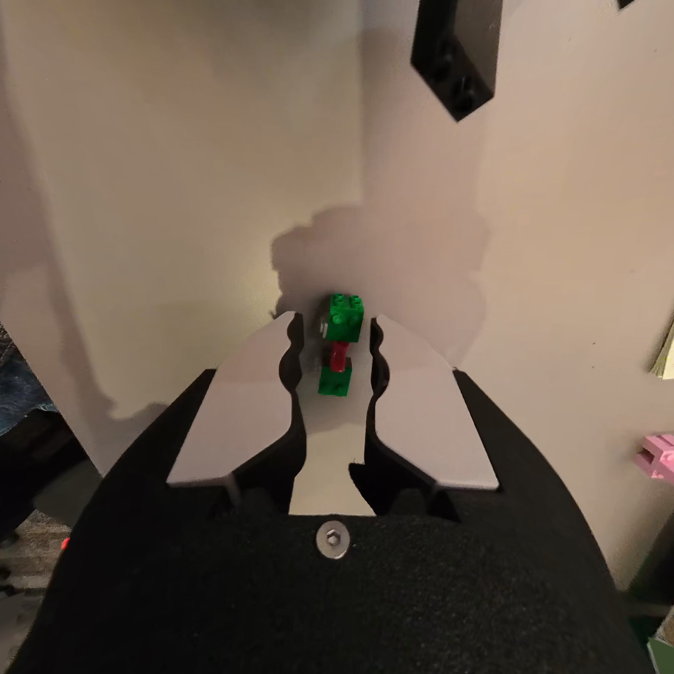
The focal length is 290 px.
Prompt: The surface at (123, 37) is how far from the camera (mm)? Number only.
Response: 109

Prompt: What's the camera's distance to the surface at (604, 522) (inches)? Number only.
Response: 9

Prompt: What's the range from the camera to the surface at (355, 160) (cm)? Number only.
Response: 13

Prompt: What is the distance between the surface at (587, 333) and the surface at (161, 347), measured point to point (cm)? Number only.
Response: 24

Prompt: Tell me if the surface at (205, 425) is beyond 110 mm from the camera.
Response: No.

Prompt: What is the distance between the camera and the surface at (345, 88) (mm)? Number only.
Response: 115

